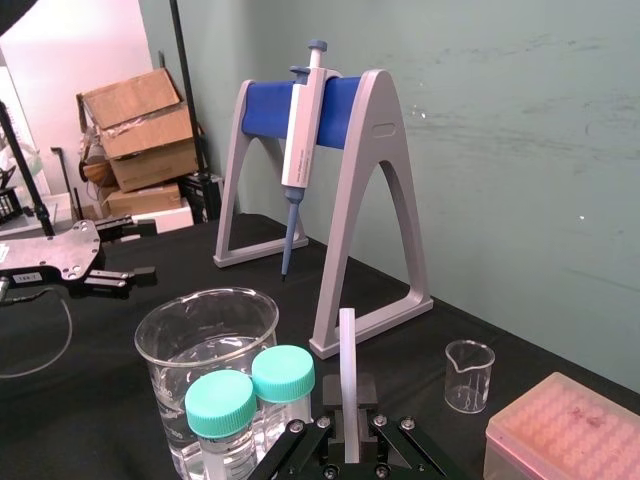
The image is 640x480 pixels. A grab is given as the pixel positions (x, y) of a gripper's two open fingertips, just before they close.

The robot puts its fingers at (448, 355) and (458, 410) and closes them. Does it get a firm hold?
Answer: Yes

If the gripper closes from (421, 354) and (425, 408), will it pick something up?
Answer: No

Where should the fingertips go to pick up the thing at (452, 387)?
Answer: [[431, 374], [503, 389]]

